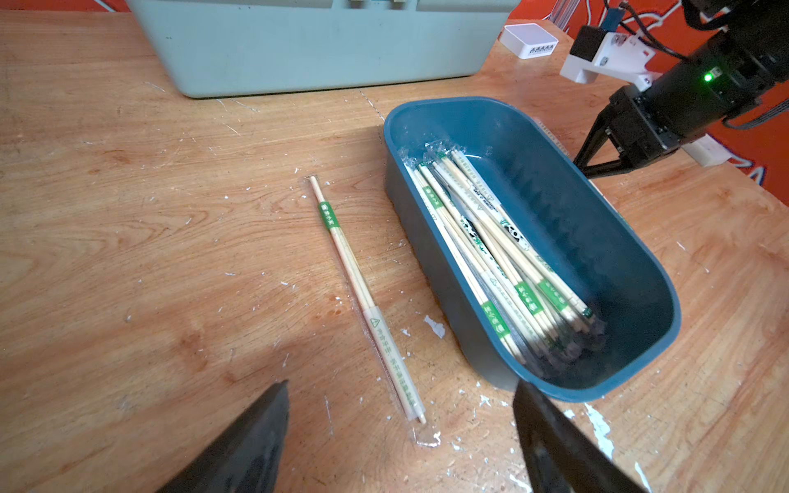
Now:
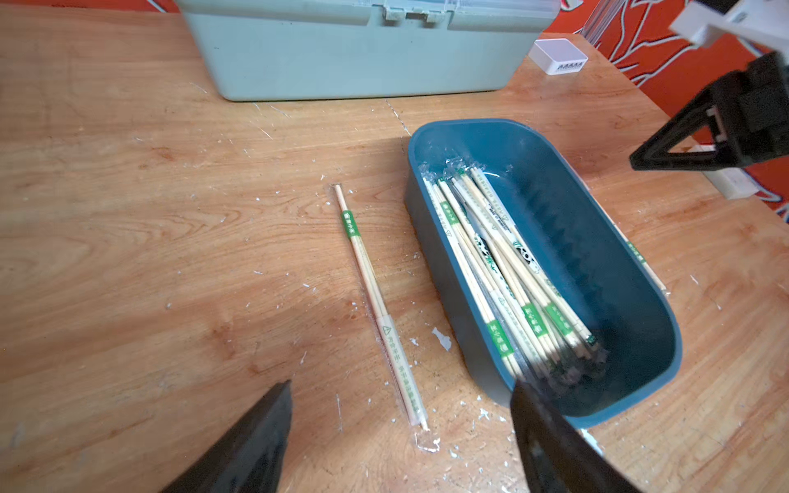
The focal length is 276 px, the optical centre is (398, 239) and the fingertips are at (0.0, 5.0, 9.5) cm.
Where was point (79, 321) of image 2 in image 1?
[22, 344]
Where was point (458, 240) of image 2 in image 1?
[444, 223]
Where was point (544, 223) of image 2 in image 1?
[530, 200]
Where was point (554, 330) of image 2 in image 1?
[550, 306]
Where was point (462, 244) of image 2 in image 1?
[449, 227]
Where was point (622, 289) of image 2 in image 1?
[614, 259]
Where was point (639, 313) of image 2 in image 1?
[633, 281]
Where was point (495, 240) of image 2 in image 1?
[481, 220]
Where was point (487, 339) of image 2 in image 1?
[483, 320]
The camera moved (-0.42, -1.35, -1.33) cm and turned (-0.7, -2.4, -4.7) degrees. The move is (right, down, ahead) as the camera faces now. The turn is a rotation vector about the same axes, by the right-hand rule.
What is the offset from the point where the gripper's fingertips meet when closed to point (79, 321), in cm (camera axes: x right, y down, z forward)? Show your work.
Same point in image 1: (22, 344)
Lens distortion: small
With the camera's turn undone = (22, 344) rotated by (0.7, 2.4, 4.7) degrees = (48, 306)
Disparity in x = 48 - 79 = -31 px
Pixels from centre = 48 - 398 = -350 px
Depth = (focal length * move right - pixels from centre * move ahead) / disparity = (276 * (-0.42) - (-350) * (-1.33)) / (-31) = (-115.92 - 465.5) / (-31) = -581.42 / (-31) = 18.8 cm
Right of the camera: about -21.8 cm
Down from the camera: about 5.3 cm
Offset = (right, down, depth) - fingertips = (-21.8, 5.3, 18.8) - (0.0, 5.0, 9.5) = (-21.8, 0.3, 9.3) cm
Between the fingers? no
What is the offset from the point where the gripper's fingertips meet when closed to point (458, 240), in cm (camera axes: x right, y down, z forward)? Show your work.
Same point in image 1: (444, 223)
Lens distortion: small, but non-square pixels can throw off triangulation
Estimated depth: about 27.1 cm
Right of the camera = (x - centre x) * depth / focal length = (458 - 398) * 27.1 / 276 = 5.9 cm
Down from the camera = (y - centre y) * depth / focal length = (240 - 239) * 27.1 / 276 = 0.1 cm
Offset = (right, down, depth) - fingertips = (5.9, 0.1, 27.1) - (0.0, 5.0, 9.5) = (5.9, -4.9, 17.6) cm
Between the fingers? no
